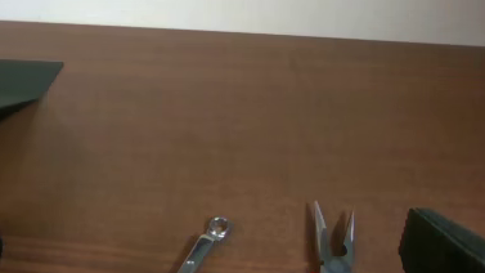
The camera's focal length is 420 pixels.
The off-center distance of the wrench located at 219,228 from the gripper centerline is 0.5 in to the right.
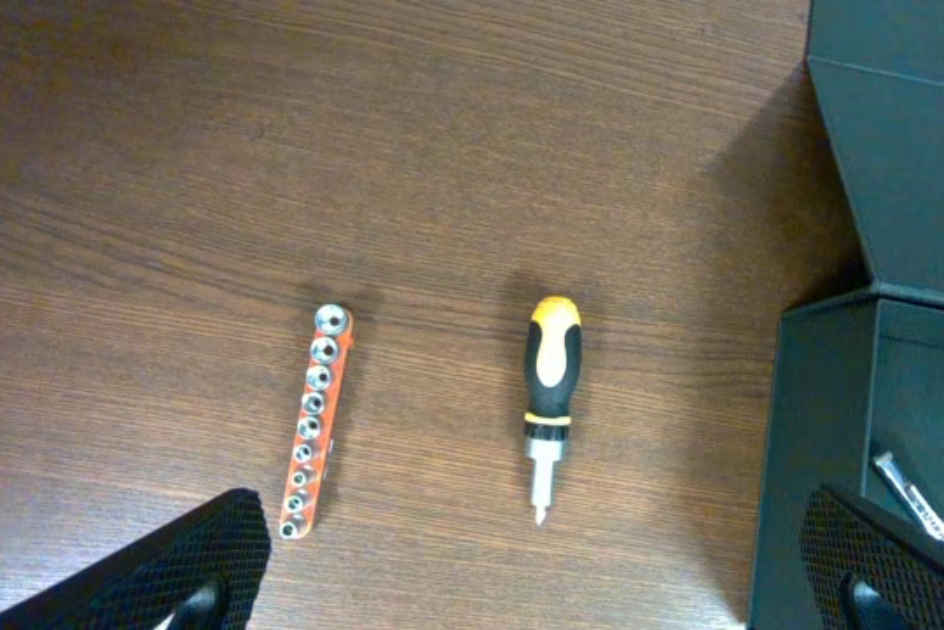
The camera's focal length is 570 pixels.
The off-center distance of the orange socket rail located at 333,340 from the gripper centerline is 4.2 in to the left.
